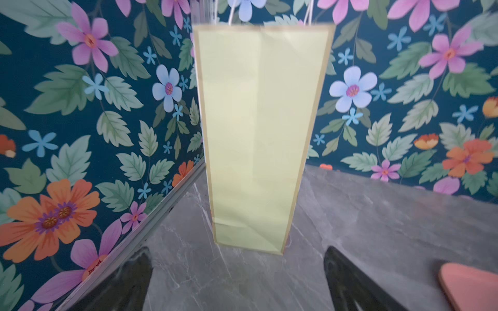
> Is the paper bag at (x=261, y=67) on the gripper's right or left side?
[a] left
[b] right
b
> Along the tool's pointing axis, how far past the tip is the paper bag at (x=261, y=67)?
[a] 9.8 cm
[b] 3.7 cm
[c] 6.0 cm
a
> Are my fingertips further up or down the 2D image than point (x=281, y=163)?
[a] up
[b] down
b
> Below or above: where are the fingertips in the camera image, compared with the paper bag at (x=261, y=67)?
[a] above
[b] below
b
